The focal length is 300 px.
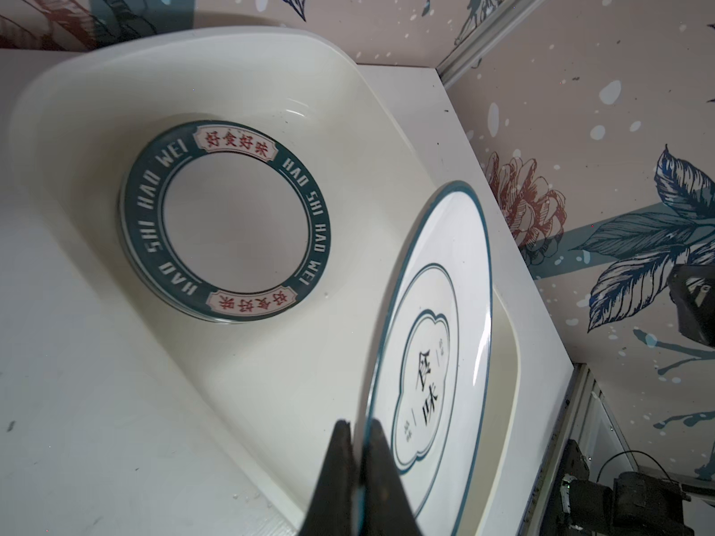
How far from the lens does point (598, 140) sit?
22.00 inches

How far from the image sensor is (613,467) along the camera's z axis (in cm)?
66.8

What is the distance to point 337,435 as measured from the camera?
3.41 inches

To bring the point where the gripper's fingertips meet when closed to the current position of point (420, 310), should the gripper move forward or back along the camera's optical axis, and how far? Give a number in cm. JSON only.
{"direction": "forward", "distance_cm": 4.6}

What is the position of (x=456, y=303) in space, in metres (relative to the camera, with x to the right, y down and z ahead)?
(0.055, 0.018, 0.170)

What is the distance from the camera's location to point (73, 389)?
0.675ft

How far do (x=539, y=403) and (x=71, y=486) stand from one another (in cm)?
64.4

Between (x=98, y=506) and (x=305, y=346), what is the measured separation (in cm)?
18.1

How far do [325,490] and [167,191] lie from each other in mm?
262

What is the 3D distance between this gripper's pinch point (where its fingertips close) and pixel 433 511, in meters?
0.112

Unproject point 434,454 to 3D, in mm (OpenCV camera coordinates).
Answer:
(41, 93, 164)

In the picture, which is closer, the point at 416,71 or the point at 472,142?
the point at 416,71

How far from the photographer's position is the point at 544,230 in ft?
2.244

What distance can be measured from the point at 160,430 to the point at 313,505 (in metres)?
0.228

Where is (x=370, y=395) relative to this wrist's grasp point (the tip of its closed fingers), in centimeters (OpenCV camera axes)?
(0.6, -0.9, 0.7)

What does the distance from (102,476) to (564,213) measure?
793mm

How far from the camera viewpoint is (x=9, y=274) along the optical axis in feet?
0.649

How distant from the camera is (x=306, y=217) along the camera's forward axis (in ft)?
1.080

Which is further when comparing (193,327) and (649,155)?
(649,155)

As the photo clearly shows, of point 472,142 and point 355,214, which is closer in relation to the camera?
point 355,214

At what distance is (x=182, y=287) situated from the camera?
0.774 ft

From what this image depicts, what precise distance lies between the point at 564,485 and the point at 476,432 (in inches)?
18.76

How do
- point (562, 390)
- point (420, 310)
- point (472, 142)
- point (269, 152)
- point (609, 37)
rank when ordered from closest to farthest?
point (420, 310) < point (269, 152) < point (609, 37) < point (562, 390) < point (472, 142)

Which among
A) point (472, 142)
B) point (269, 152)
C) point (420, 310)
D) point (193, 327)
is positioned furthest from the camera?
point (472, 142)

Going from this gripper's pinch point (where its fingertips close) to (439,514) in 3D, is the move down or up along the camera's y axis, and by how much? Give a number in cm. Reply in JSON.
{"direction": "down", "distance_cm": 7.9}

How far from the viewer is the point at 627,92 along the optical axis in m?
0.510

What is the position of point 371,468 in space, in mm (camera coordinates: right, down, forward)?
(3, 45, 74)
